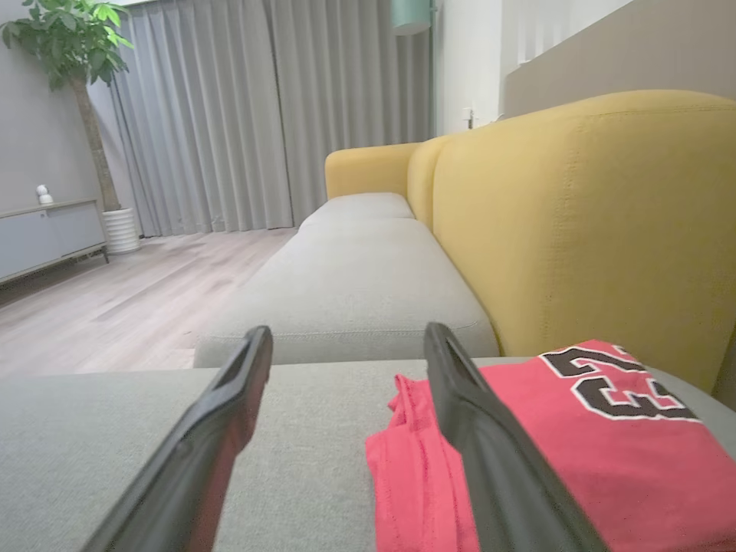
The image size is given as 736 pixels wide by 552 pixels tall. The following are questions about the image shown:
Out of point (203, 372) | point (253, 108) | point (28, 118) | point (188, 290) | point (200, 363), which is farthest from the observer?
point (253, 108)

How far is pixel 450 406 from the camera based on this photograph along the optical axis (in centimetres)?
8.3

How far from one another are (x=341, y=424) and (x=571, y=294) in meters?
0.396

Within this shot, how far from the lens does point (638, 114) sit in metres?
0.504

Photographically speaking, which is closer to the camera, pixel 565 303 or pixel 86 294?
pixel 565 303

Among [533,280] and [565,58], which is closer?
[533,280]

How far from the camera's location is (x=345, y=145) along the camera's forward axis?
3736mm

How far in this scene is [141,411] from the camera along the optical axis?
379mm

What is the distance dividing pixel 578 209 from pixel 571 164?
0.061 metres

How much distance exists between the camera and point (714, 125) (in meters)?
0.492

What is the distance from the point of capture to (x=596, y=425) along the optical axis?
0.226 meters

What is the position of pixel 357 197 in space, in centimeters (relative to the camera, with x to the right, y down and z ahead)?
(-7.5, -52.4, 257.9)

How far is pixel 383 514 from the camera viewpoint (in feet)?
0.703

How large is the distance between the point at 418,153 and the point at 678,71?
60.51 inches

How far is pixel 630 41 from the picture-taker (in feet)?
2.760

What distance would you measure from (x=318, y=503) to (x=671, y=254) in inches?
21.69

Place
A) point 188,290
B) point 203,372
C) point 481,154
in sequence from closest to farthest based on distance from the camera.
1. point 203,372
2. point 481,154
3. point 188,290

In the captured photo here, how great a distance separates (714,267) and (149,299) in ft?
7.159

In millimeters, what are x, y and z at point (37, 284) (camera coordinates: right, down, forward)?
(-2259, 52, 2389)

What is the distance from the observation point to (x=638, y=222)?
1.693ft

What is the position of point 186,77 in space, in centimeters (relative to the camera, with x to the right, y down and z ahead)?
(-171.4, -187.9, 356.6)

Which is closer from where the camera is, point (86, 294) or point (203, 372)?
point (203, 372)

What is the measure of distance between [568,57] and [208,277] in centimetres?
201.9
